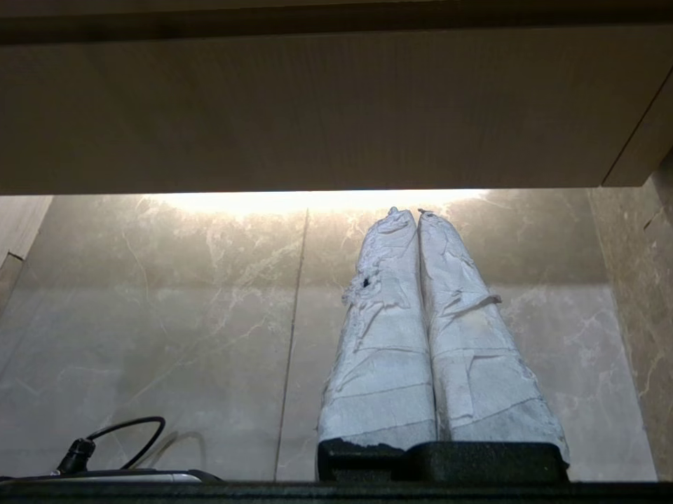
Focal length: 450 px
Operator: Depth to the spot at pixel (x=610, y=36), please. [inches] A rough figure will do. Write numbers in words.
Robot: Sixteen inches
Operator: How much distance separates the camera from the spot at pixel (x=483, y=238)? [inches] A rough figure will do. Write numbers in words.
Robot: Thirty-one inches
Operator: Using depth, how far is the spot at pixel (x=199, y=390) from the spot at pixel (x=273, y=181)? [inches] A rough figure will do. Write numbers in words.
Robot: Fourteen inches
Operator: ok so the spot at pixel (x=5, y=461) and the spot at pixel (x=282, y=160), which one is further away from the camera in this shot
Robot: The spot at pixel (x=5, y=461)
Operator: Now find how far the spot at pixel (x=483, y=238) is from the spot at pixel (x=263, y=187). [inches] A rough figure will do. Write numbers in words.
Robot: Fifteen inches
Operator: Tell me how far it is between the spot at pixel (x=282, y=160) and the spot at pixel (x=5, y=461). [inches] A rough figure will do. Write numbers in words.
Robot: Twenty-five inches
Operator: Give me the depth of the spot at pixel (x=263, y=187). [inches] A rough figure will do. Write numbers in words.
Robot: Twenty-six inches
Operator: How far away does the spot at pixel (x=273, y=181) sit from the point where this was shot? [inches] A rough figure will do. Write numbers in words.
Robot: Twenty-five inches
